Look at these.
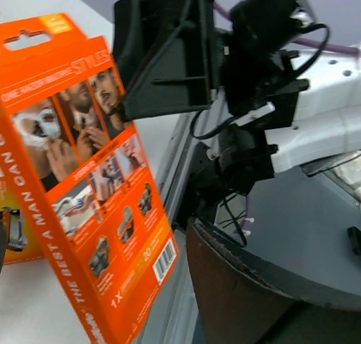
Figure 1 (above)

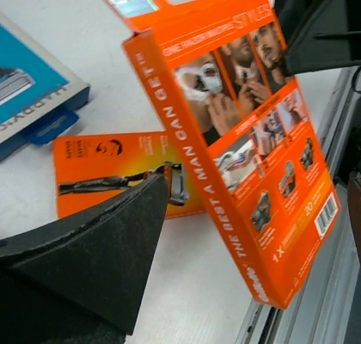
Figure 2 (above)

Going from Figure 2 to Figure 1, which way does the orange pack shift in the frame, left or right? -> left
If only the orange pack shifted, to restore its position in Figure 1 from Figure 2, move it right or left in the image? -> left
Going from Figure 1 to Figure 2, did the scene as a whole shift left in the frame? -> no
